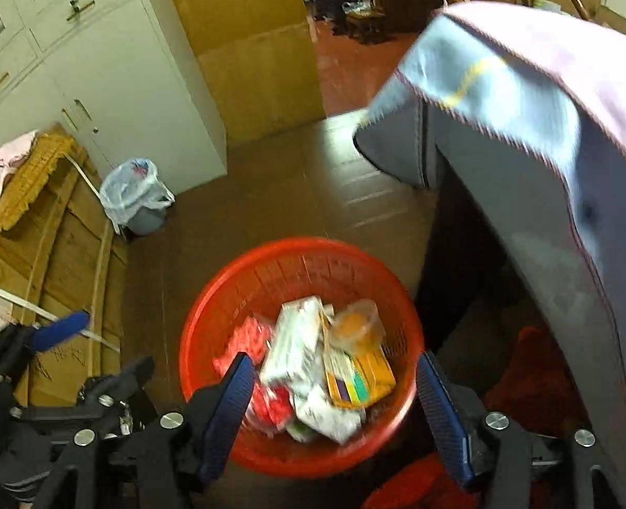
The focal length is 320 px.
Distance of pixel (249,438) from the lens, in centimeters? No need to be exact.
approx. 25 cm
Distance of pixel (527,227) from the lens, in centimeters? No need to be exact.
approx. 14 cm
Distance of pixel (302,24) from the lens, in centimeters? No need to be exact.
approx. 115 cm
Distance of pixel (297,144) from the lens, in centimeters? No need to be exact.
approx. 136 cm
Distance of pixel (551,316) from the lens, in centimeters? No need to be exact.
approx. 14 cm
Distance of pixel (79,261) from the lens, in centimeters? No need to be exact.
approx. 81 cm
